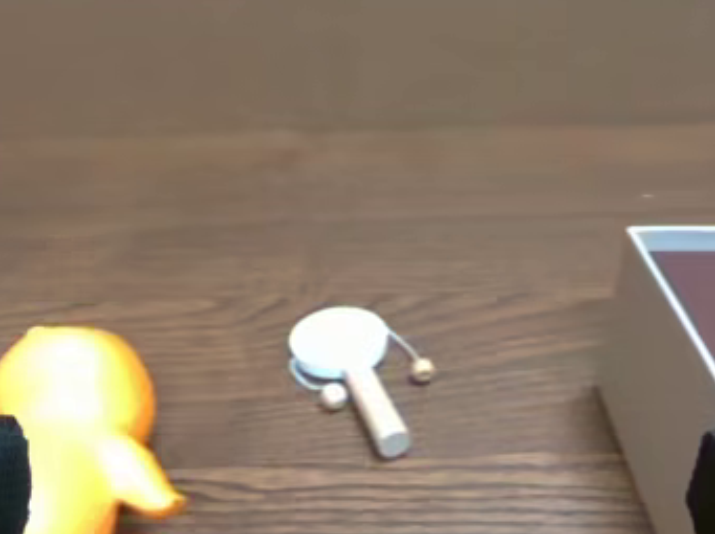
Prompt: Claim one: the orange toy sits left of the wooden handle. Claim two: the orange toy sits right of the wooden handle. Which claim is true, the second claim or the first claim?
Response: The first claim.

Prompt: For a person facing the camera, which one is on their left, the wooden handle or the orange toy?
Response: The wooden handle.

